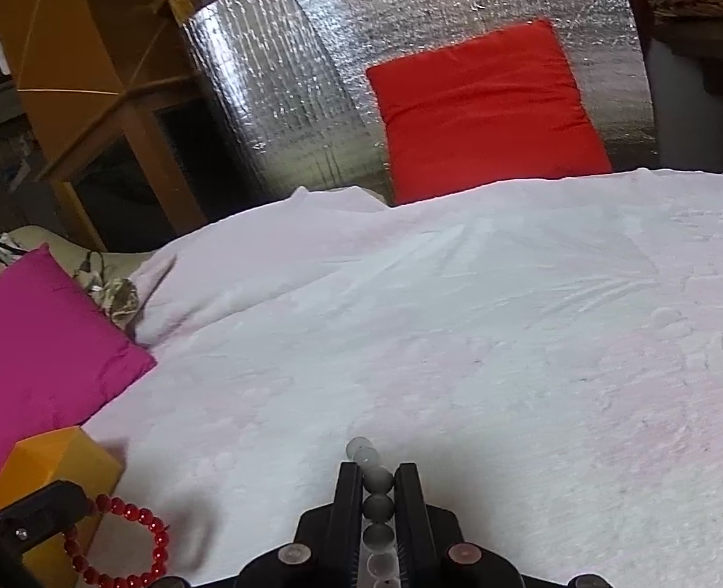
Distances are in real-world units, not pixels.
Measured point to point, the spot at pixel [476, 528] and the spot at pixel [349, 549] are 5.3 inches apart.
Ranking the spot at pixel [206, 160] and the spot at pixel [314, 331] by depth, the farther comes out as the spot at pixel [206, 160].
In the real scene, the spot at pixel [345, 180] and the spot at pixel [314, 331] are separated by 27.1 inches, point to point.
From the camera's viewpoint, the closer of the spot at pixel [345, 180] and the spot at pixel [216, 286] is the spot at pixel [216, 286].
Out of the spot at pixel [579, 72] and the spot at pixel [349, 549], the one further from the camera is the spot at pixel [579, 72].
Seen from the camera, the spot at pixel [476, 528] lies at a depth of 7.0 inches.
